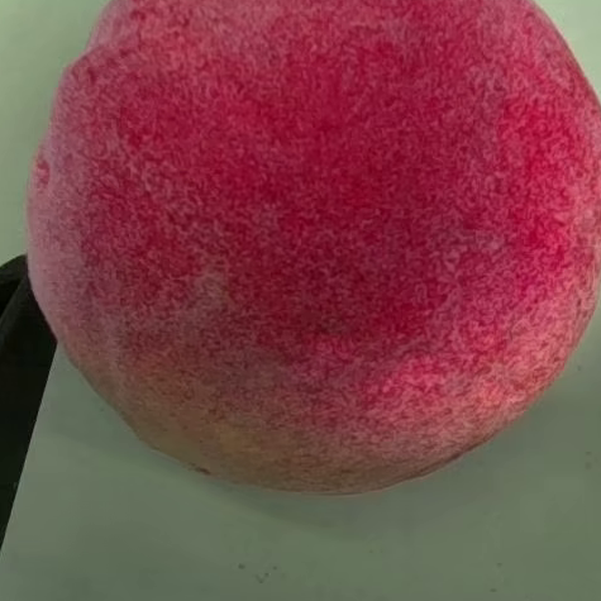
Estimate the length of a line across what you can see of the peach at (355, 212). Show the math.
True span ≈ 6.1 cm
Endpoints: (49, 130), (599, 278)
Span in pixels = √((599 − 49)² + (278 − 130)²) = 570 px
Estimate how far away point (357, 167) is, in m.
0.074
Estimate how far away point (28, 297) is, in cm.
10.3
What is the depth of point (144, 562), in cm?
13.6
